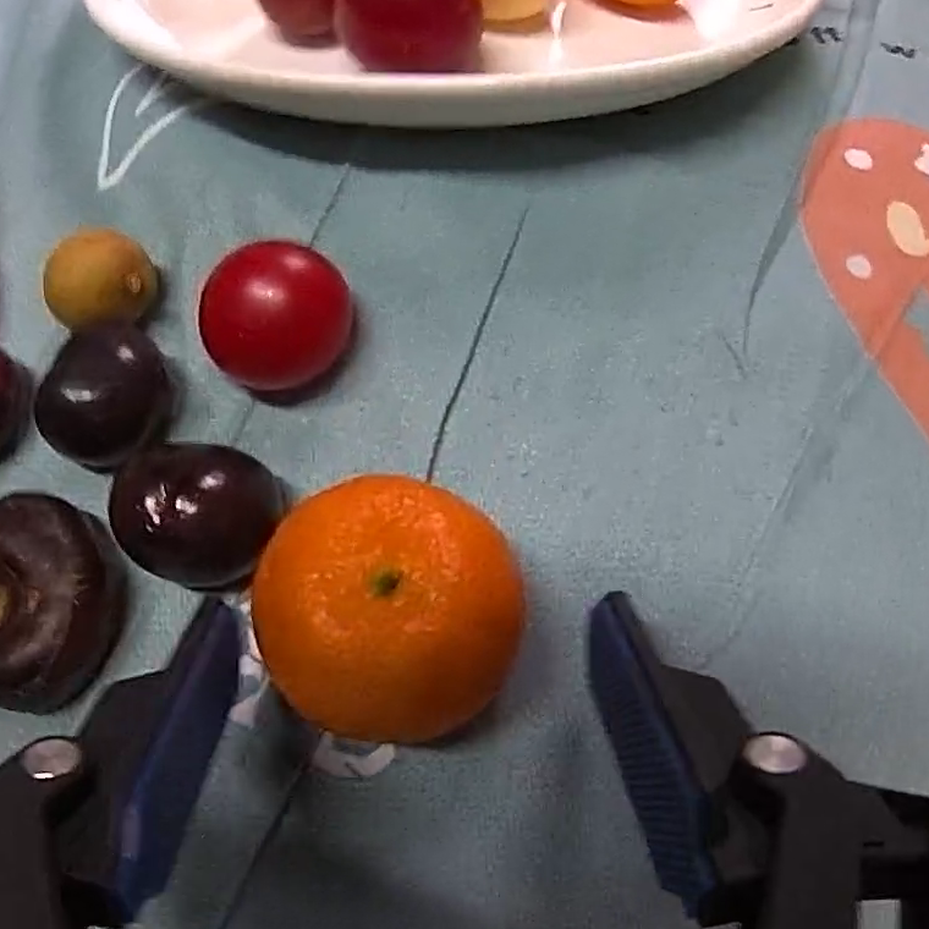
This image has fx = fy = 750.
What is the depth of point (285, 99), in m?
0.162
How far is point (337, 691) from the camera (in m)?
0.106
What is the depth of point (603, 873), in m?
0.112
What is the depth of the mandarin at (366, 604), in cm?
11.5
